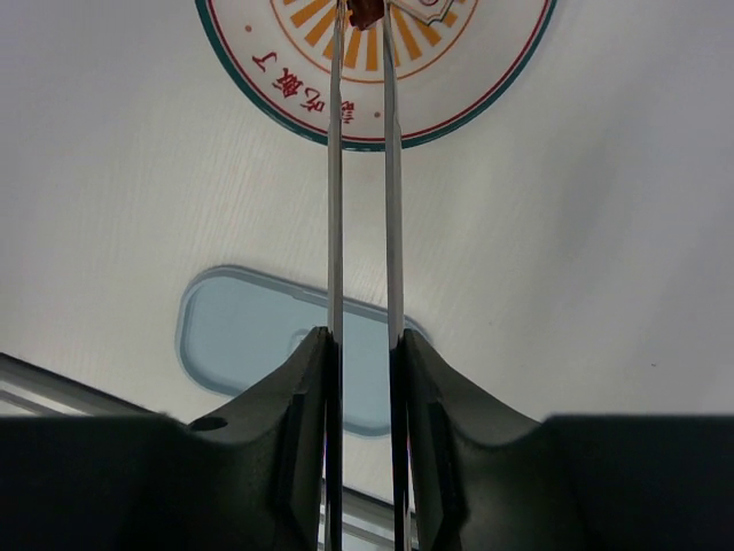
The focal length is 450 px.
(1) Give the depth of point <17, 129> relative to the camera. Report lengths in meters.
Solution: 0.297
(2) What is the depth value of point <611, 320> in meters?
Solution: 0.304
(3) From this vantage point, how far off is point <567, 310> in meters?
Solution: 0.304
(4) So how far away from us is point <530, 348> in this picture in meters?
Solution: 0.314
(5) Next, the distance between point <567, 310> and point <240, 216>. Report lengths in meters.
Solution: 0.231
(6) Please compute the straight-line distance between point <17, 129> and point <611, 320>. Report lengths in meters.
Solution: 0.421
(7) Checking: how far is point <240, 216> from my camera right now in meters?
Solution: 0.303
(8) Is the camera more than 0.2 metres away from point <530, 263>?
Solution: Yes
